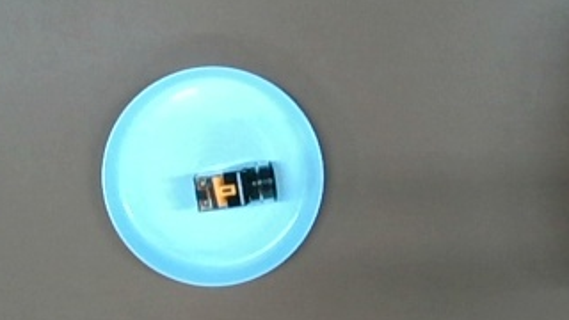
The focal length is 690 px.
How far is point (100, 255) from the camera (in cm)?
60.2
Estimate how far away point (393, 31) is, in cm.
58.8
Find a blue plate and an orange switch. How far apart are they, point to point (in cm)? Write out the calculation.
Blue plate: at (159, 223), depth ≈ 59.8 cm
Orange switch: at (235, 189), depth ≈ 56.3 cm
Offset across the image ≈ 7.4 cm
Depth offset = 59.8 − 56.3 = 3.5 cm
Total distance = √(offset across the image² + depth offset²) = √(7.4² + 3.5²) = 8.2 cm
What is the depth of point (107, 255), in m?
0.602
